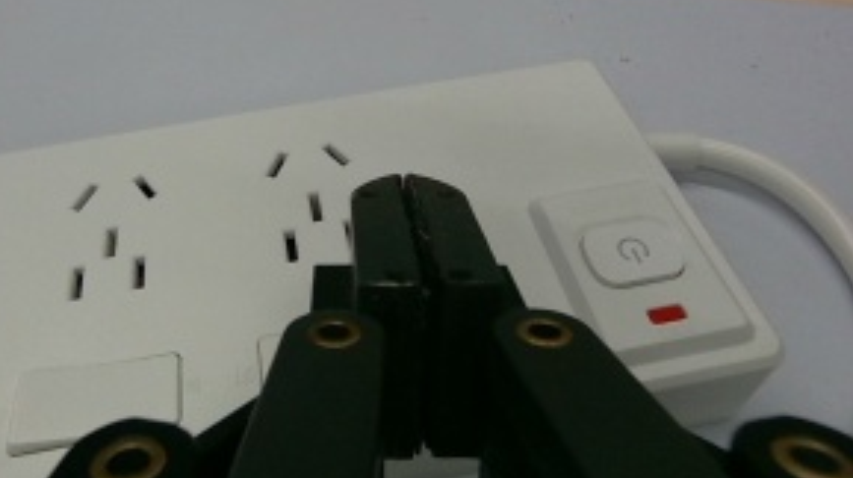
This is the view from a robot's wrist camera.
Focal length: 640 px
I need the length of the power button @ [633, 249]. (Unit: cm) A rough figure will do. Roughly 2 cm.
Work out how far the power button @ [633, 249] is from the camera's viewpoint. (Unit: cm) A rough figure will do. Looks like 12 cm.
